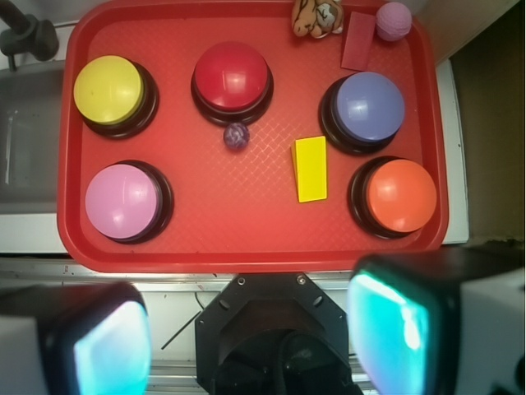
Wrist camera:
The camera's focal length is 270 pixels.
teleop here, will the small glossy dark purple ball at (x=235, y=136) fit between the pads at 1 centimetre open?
No
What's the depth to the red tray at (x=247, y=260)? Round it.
Around 27 centimetres
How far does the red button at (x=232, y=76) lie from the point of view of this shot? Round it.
Around 25 centimetres
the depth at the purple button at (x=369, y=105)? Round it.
Around 25 centimetres
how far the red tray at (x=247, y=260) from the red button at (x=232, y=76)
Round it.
Around 18 centimetres
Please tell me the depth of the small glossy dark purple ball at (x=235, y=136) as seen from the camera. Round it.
Around 26 centimetres
